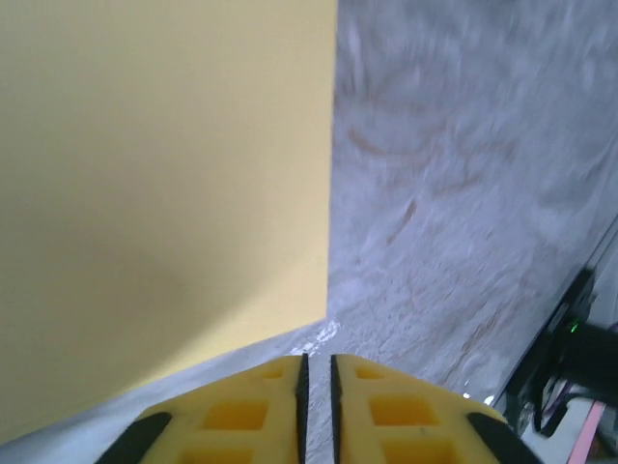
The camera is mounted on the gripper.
If the jaws kept going straight ahead, would they pass within 29 mm of the sheet at (165,193)? Return a boolean. false
to reach the green light at (574,328) do the jaws go right? Return a boolean. true
How far must the end effector move forward until its tips are level with the green light at (574,328)? (in mm) around 214 mm
How much farther forward along the gripper's axis is the sheet at (165,193) than the fingertips? (in mm) around 16 mm
